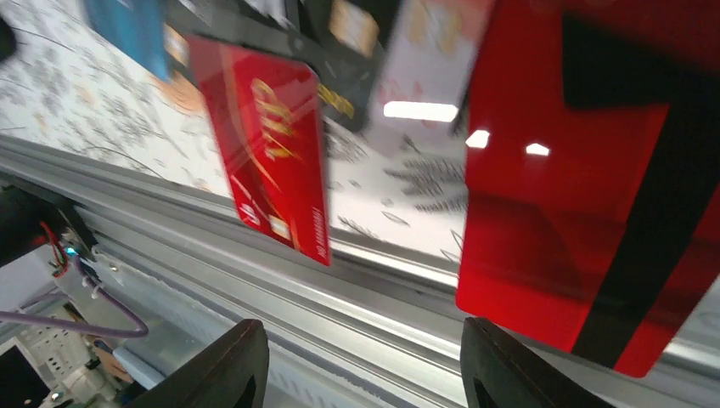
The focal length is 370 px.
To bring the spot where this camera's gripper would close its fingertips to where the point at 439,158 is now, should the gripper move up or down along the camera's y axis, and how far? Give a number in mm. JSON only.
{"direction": "up", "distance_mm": 47}

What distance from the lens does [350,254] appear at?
14.2 cm

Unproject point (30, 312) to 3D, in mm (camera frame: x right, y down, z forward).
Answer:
(-605, 192, 660)

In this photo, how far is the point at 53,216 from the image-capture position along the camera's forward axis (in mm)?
340

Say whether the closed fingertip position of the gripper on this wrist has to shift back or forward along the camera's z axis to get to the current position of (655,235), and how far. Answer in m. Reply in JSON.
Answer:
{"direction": "back", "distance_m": 0.019}

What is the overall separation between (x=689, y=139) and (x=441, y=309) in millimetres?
87

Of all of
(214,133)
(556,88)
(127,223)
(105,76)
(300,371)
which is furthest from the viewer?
(127,223)

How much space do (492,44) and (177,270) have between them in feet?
0.827

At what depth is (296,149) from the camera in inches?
4.77

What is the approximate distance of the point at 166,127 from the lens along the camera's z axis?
0.164 meters

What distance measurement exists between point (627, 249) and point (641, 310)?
0.062ft

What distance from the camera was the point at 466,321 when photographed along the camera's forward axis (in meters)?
0.094

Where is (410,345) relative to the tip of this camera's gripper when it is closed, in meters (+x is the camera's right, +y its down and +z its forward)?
(0.018, 0.023, 0.055)

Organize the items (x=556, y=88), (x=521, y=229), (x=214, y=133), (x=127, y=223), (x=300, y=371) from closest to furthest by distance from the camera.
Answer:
(x=556, y=88) < (x=521, y=229) < (x=214, y=133) < (x=300, y=371) < (x=127, y=223)

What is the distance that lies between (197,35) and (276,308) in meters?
0.138

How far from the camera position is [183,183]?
0.185 m

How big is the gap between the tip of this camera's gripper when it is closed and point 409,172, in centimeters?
4.6

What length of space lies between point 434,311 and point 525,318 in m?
0.033

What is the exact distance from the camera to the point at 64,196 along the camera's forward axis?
30.8cm

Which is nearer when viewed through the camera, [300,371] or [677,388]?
[677,388]

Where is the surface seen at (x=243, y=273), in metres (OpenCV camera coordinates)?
(-0.065, 0.036, 0.201)

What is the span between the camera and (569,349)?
107mm

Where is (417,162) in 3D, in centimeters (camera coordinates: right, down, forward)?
(1.5, -1.2, 10.1)

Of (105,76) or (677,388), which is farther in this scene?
(105,76)

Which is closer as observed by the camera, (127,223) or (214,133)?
(214,133)

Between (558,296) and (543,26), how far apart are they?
0.068 metres

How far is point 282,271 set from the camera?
176 mm
